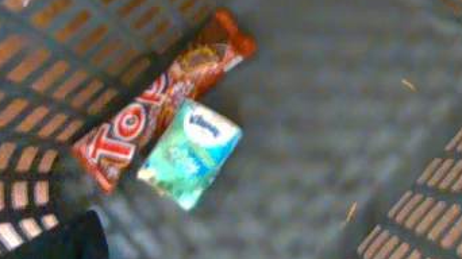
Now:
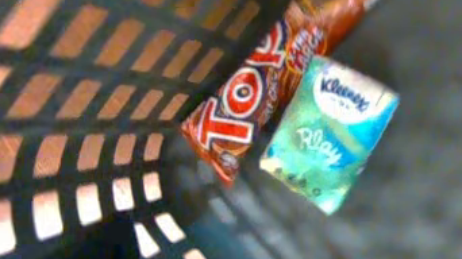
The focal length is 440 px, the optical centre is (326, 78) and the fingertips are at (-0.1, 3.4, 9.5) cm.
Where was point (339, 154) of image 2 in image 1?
[198, 166]
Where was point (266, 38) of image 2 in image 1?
[153, 84]
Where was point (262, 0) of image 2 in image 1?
[153, 58]
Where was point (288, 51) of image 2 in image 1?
[167, 95]
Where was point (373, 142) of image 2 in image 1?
[222, 159]
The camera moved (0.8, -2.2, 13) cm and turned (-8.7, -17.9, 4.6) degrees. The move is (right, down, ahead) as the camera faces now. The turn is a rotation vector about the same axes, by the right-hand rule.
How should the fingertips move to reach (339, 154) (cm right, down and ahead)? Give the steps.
Match in image 1: (198, 166)
Lens distortion: small
Corrected for the turn = (198, 166) rotated by (8.7, 17.9, -4.6) degrees = (344, 100)
Parallax in y = 100 - 154 = -54 px
Pixels from centre = 100 - 78 = 22 px
Depth = (focal length * move down - pixels from centre * move ahead) / parallax = (440 * (-2.2) - 22 * 13) / (-54) = (-968 - 286) / (-54) = -1254 / (-54) = 23.2 cm
Right of the camera = (x - centre x) * depth / focal length = (339 - 326) * 23.2 / 440 = 0.7 cm
Down from the camera = (y - centre y) * depth / focal length = (154 - 78) * 23.2 / 440 = 4.0 cm
From the fingertips = (right, down, depth) - fingertips = (0.7, 4.0, 23.2) - (-0.1, 3.4, 9.5) = (0.8, 0.6, 13.7) cm
Would closing now pinch that exact spot? no
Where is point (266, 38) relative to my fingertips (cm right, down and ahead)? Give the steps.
Match in image 1: (153, 84)
Lens distortion: small
Corrected for the turn = (153, 84) rotated by (8.7, 17.9, -4.6) degrees = (296, 26)
Parallax in x = 296 - 266 = 30 px
Pixels from centre = 296 - 326 = -30 px
Depth = (focal length * move right - pixels from centre * move ahead) / parallax = (440 * 0.8 - (-30) * 13) / 30 = (352 - (-390)) / 30 = 742 / 30 = 24.7 cm
Right of the camera = (x - centre x) * depth / focal length = (266 - 326) * 24.7 / 440 = -3.4 cm
Down from the camera = (y - centre y) * depth / focal length = (38 - 78) * 24.7 / 440 = -2.2 cm
From the fingertips = (right, down, depth) - fingertips = (-3.4, -2.2, 24.7) - (-0.1, 3.4, 9.5) = (-3.3, -5.6, 15.2) cm
Would closing now pinch that exact spot? no
